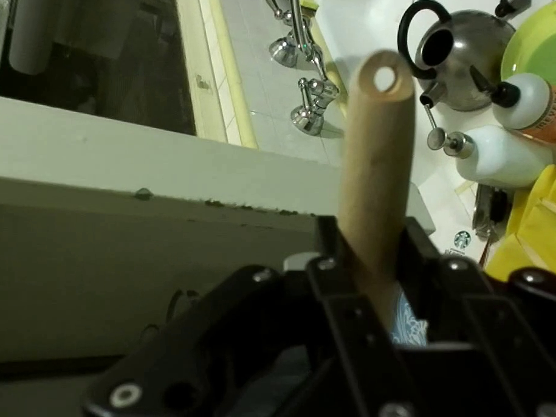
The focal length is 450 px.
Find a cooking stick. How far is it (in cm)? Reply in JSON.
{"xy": [381, 110], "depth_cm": 13.2}
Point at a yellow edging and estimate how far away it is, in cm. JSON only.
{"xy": [222, 31], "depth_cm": 93.3}
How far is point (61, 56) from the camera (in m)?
1.312
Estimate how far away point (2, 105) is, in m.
0.205
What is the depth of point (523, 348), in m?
0.087
